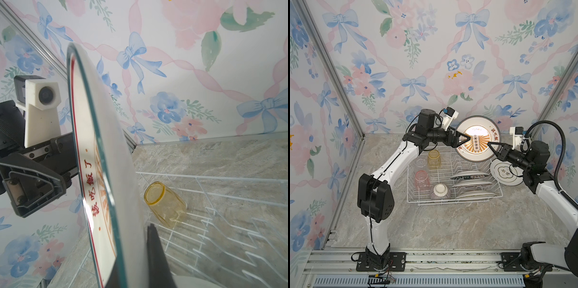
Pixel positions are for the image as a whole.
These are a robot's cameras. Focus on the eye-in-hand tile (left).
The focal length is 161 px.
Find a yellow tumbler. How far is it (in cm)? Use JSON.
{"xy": [164, 204], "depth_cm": 38.0}
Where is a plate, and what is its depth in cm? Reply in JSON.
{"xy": [90, 179], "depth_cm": 19.5}
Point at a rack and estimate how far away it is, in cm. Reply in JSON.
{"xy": [245, 181], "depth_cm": 38.8}
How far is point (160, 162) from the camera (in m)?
0.67
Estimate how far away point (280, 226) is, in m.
0.30
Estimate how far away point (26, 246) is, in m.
0.67
